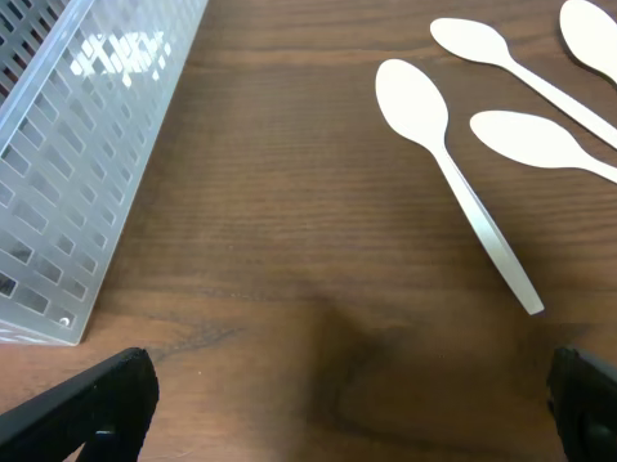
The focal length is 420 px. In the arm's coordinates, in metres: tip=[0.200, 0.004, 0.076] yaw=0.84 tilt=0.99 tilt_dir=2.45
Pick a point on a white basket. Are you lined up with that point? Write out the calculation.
White basket: at (59, 67)
Where the gripper would land if it went straight down: (358, 429)
Gap right in the picture: about -0.122 m
Gap up in the picture: about 0.131 m
Picture right, in the arm's axes = (cos(yaw), sin(yaw)) = (cos(0.84), sin(0.84)) = (0.667, 0.745)
Picture up, in the arm's axes = (-sin(yaw), cos(yaw)) = (-0.745, 0.667)
Move = gap right * picture right + gap up * picture up = -0.122 * (0.667, 0.745) + 0.131 * (-0.745, 0.667) = (-0.179, -0.004) m
New position = tip + move = (0.200, 0.004) + (-0.179, -0.004) = (0.021, 0.000) m
Length of the move = sqrt((-0.179)^2 + (-0.004)^2) = 0.179 m
Lined up (within 0.02 m)? 0.179 >= 0.02, so no
